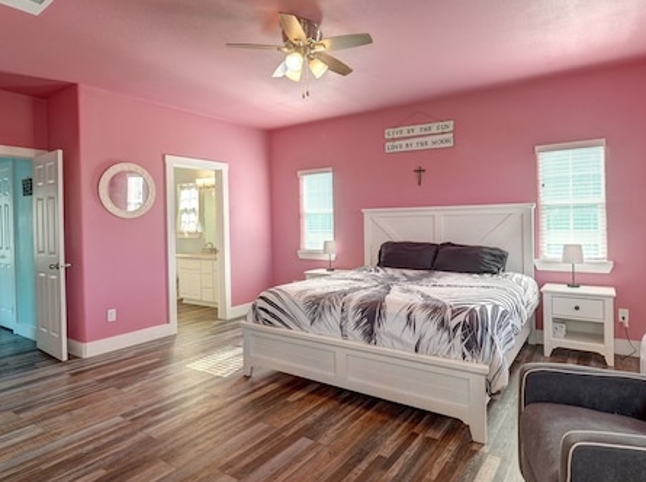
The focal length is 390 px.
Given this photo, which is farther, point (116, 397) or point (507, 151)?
point (507, 151)

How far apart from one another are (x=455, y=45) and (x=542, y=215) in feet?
6.40

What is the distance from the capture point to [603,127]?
135 inches

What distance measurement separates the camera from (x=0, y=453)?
2458mm

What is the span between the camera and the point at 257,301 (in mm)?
3353

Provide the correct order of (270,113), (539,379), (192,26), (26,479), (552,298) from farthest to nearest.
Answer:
(270,113) → (552,298) → (192,26) → (26,479) → (539,379)

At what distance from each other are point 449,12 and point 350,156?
2.78 m

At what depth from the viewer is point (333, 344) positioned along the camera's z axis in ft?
9.37

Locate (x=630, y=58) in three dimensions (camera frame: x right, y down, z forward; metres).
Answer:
(2.67, -1.58, 3.11)

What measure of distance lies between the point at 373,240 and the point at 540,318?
6.79 feet

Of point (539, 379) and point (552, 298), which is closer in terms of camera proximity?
point (539, 379)

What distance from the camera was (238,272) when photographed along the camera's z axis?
5.68 m

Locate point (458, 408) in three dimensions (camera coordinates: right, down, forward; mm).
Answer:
(817, 997, 2313)

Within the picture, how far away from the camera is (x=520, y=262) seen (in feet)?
12.7

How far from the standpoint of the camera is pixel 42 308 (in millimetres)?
4347

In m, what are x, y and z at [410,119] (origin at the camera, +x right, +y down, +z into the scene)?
(1.07, -1.47, 4.61)

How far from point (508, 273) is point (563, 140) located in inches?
55.9

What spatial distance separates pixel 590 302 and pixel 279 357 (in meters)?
2.69

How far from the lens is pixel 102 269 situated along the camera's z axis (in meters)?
4.25

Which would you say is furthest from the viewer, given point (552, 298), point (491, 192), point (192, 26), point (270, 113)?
point (270, 113)

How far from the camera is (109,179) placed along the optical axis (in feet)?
13.9

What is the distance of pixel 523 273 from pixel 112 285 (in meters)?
4.24
